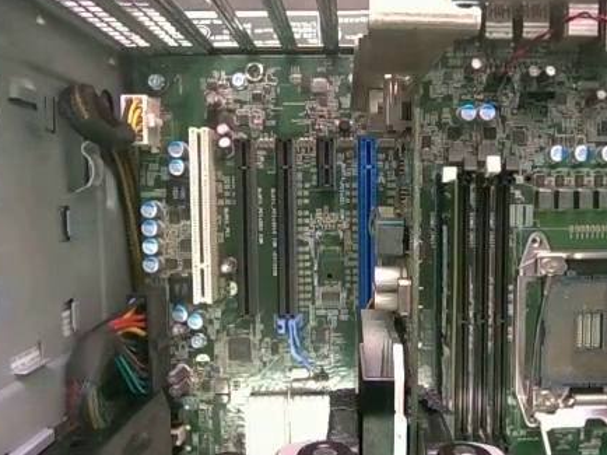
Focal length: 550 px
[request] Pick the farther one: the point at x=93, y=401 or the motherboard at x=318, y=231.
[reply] the motherboard at x=318, y=231
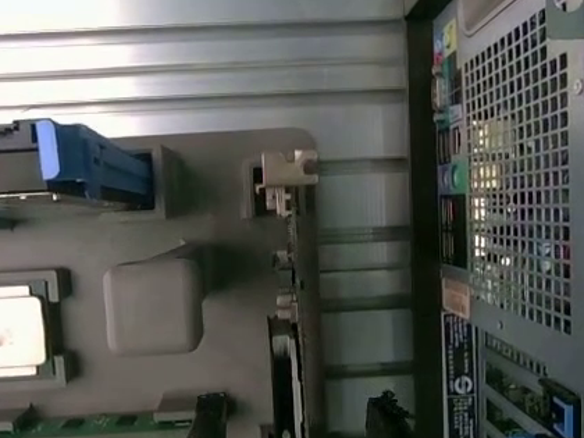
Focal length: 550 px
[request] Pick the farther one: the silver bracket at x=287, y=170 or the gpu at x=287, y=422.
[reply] the gpu
